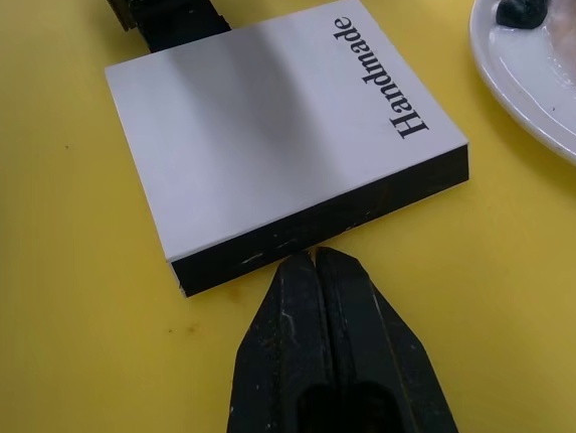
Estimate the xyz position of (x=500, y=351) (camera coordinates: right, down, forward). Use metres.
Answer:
(0.048, 0.031, 0.089)

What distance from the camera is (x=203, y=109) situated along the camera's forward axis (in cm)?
10.8

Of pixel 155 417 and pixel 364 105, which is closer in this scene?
pixel 155 417

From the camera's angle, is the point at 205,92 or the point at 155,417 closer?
the point at 155,417

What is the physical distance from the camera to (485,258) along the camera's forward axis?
0.100 metres

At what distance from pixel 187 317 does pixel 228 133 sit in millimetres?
48

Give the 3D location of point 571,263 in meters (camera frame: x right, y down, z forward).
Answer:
(0.071, 0.012, 0.098)

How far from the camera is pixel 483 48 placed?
0.392 feet

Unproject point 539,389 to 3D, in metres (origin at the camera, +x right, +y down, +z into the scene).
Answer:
(0.055, 0.038, 0.084)

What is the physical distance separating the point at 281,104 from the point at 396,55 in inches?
1.53

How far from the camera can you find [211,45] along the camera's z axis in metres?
0.120

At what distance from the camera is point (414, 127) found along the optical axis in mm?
103

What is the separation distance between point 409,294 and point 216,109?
70 millimetres

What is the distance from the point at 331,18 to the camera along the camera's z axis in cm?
12.5

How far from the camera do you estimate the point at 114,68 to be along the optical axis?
0.379ft

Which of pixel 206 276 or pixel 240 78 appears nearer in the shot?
pixel 206 276

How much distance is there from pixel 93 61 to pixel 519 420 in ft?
0.554

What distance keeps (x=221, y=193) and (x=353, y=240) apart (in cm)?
3.6

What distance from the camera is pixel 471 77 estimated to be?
0.426 ft

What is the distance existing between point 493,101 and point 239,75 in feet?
0.262

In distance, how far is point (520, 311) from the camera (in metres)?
0.093
